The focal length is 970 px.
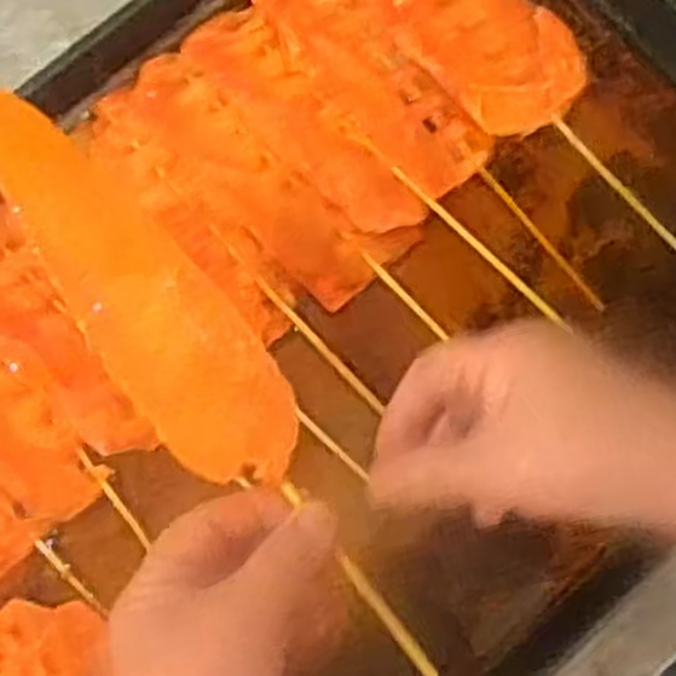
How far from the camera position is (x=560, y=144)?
21.69 inches

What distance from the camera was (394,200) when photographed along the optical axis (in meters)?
0.538

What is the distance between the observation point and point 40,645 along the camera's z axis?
480 millimetres

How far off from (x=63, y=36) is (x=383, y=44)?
0.643ft

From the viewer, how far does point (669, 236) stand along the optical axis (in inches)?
21.12

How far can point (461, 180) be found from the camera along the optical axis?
1.798 feet

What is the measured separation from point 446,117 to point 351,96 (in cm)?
5.5

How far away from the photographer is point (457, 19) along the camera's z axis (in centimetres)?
56.9

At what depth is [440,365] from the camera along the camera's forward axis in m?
0.370

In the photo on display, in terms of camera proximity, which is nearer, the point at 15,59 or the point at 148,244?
the point at 148,244

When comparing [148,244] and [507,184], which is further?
[507,184]

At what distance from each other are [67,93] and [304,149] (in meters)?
0.136

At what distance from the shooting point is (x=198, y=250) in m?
0.534

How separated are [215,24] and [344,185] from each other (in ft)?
0.415

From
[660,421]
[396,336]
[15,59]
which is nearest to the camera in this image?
[660,421]

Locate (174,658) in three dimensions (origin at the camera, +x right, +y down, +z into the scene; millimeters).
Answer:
(-54, 105, 318)

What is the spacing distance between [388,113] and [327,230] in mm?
77

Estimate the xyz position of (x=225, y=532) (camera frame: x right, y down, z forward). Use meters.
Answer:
(-0.042, 0.073, 0.365)

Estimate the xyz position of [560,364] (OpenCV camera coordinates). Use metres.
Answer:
(0.078, 0.009, 0.340)

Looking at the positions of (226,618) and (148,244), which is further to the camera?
(148,244)

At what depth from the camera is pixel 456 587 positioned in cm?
49.4

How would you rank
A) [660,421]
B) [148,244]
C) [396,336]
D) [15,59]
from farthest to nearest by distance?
[15,59] → [396,336] → [148,244] → [660,421]

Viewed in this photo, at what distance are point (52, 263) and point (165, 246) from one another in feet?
0.144
